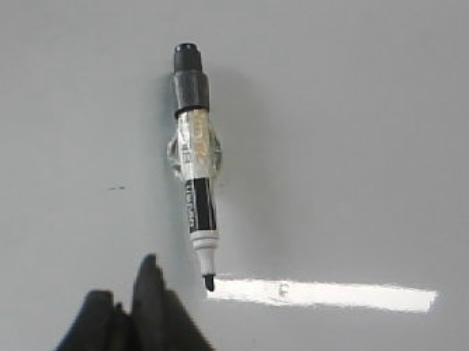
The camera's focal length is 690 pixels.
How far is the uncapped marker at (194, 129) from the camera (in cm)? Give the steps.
Actual size ≈ 11.4 cm
Opposite edges: (194, 45), (194, 249)
Size in pixels = 249 - 45 = 204 px
Depth = focal length * actual size / size in pixels = 690 * 11.4 / 204 = 38.6 cm
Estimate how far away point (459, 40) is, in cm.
40.0
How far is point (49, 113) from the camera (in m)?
0.40
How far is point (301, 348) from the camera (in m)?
0.36
